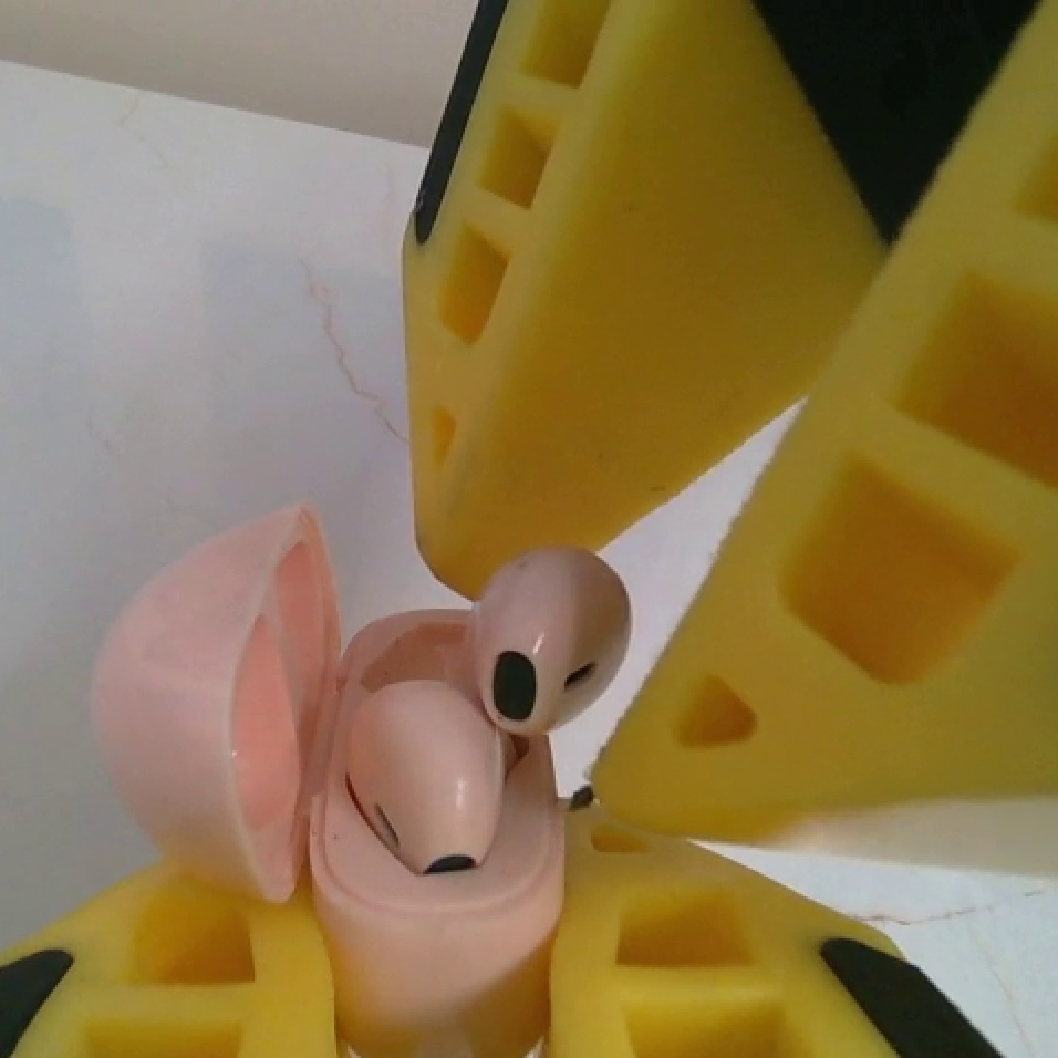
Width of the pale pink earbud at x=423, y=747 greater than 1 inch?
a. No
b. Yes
a. No

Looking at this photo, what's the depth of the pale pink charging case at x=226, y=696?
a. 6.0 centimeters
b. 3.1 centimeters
a. 6.0 centimeters

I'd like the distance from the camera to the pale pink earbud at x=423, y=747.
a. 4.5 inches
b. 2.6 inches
b. 2.6 inches

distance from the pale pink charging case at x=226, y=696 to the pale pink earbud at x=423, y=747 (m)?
0.015 meters

